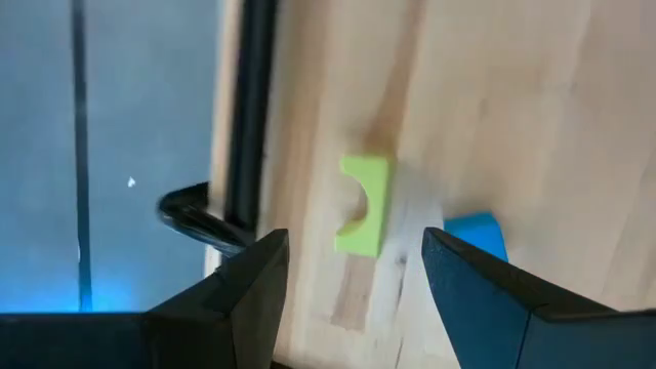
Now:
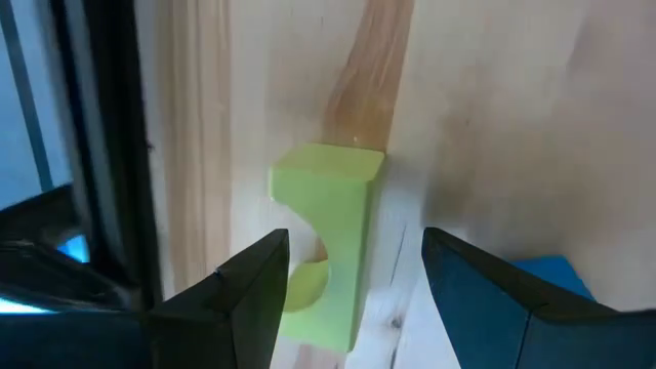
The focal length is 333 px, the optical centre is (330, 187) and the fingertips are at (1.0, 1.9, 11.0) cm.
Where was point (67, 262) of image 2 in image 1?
[211, 220]
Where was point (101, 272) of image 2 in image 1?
[233, 225]
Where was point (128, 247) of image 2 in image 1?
[249, 213]
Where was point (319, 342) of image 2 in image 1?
[359, 252]
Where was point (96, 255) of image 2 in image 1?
[229, 217]
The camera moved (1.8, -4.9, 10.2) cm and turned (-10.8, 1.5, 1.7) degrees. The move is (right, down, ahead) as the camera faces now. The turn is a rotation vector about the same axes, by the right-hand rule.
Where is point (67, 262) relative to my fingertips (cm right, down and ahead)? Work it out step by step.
Same point in image 1: (211, 220)
Lens distortion: small
Without the rotation = (211, 220) rotated by (10.8, -1.5, -1.7) degrees = (201, 161)
Disparity in x = 201 − 67 = 134 px
Pixels from centre = 201 − 330 = -129 px
Depth = (focal length × move right − pixels from centre × move ahead) / disparity = (333 × 1.8 − (-129) × 10.2) / 134 = (599.4 − (-1315.8)) / 134 = 1915.2 / 134 = 14.3 cm
Right of the camera ≈ -11.5 cm
Down from the camera ≈ 3.3 cm
From the fingertips = (right, down, depth) − fingertips = (-11.5, 3.3, 14.3) − (1.0, 1.9, 11.0) = (-12.5, 1.4, 3.3) cm
Would the fingertips close on that exact spot? no
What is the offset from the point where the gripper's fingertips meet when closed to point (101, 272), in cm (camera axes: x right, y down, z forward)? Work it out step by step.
Same point in image 1: (233, 225)
Lens distortion: small
Without the rotation = (233, 225) rotated by (10.8, -1.5, -1.7) degrees = (224, 165)
Disparity in x = 224 − 101 = 123 px
Pixels from centre = 224 − 330 = -106 px
Depth = (focal length × move right − pixels from centre × move ahead) / disparity = (333 × 1.8 − (-106) × 10.2) / 123 = (599.4 − (-1081.2)) / 123 = 1680.6 / 123 = 13.7 cm
Right of the camera = (x − centre x) × depth / focal length = (101 − 330) × 13.7 / 333 = -9.4 cm
Down from the camera = (y − centre y) × depth / focal length = (272 − 187) × 13.7 / 333 = 3.5 cm
From the fingertips = (right, down, depth) − fingertips = (-9.4, 3.5, 13.7) − (1.0, 1.9, 11.0) = (-10.4, 1.6, 2.7) cm
Would the fingertips close on that exact spot? no
